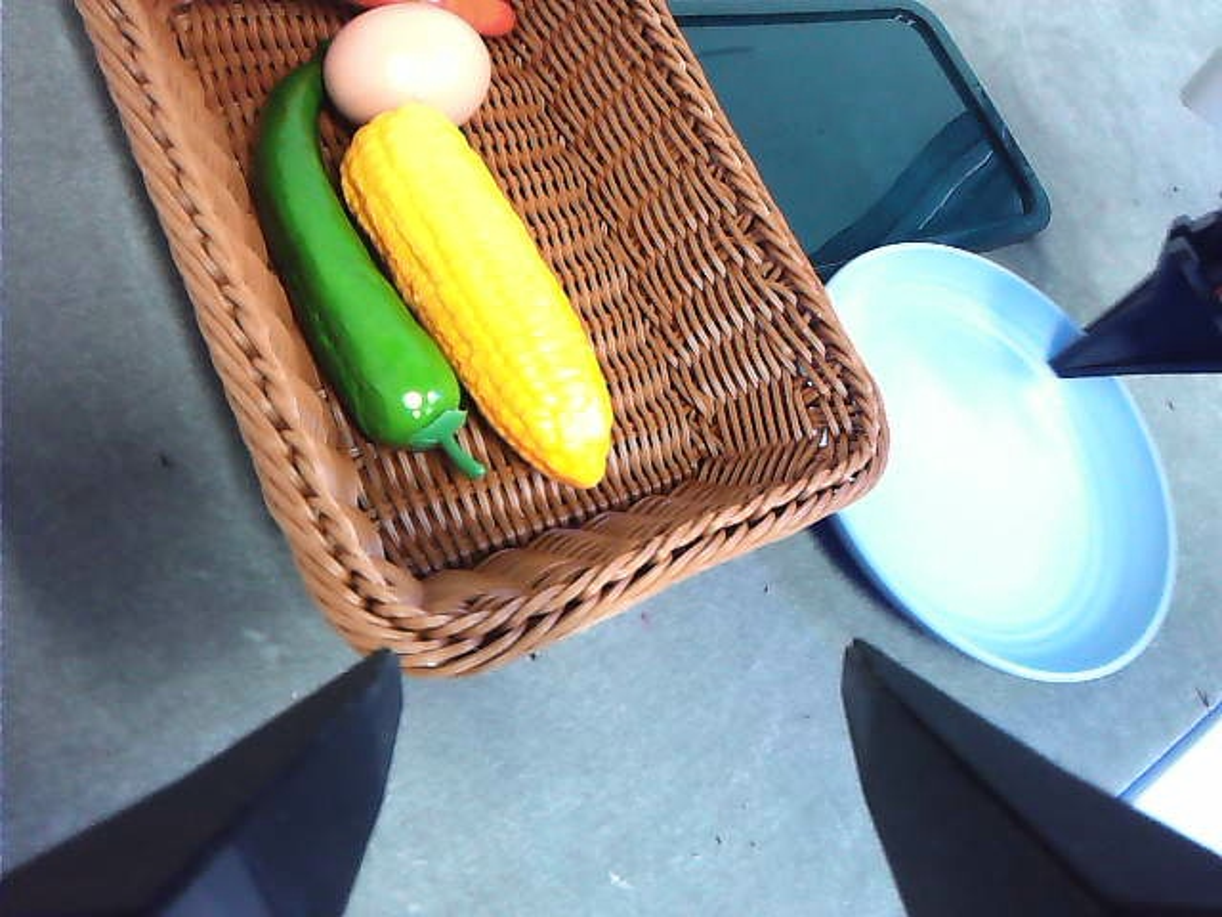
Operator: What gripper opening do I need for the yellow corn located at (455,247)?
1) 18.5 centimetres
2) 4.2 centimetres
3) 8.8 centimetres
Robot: 2)
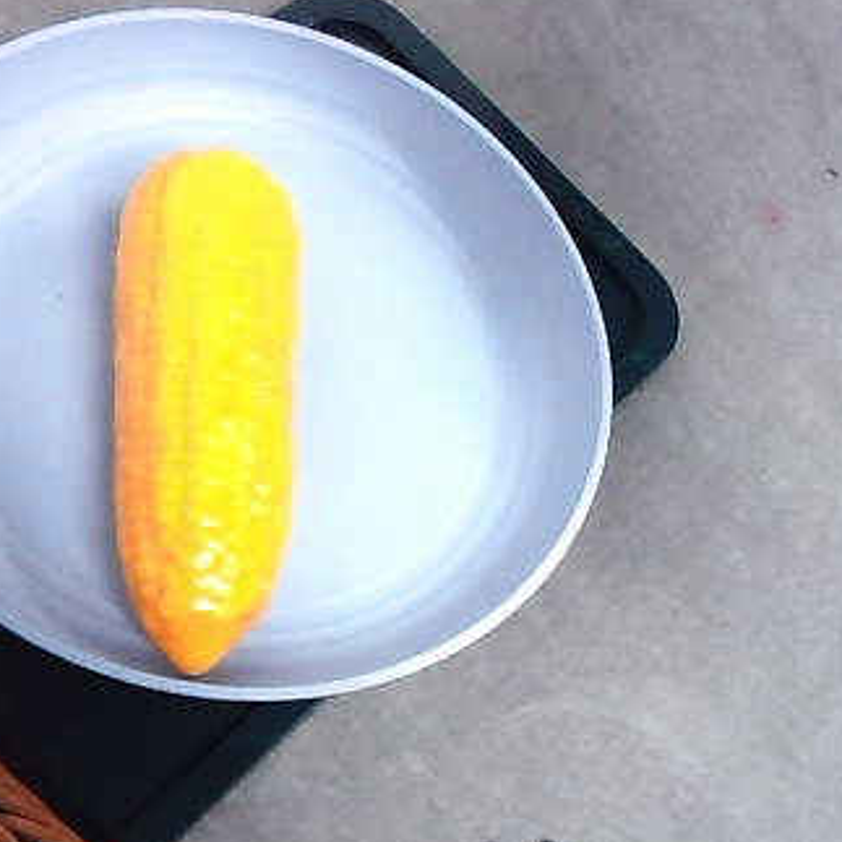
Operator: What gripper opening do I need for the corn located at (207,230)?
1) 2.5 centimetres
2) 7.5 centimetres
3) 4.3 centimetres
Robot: 3)
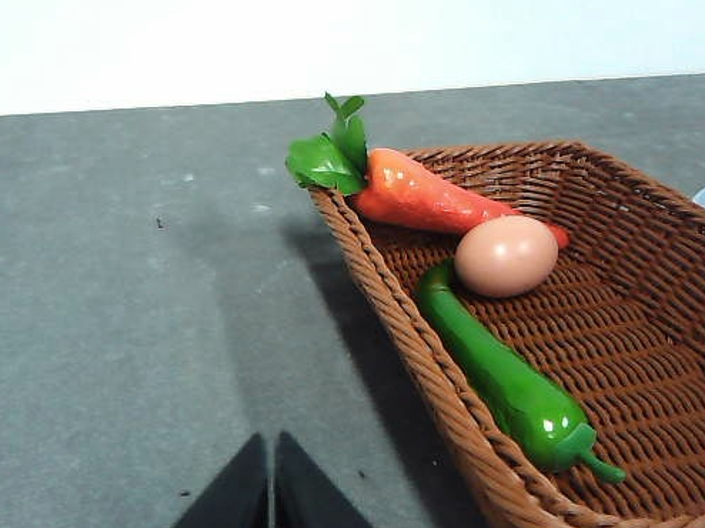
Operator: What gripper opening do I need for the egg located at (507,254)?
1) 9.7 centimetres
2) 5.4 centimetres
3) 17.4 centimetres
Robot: 2)
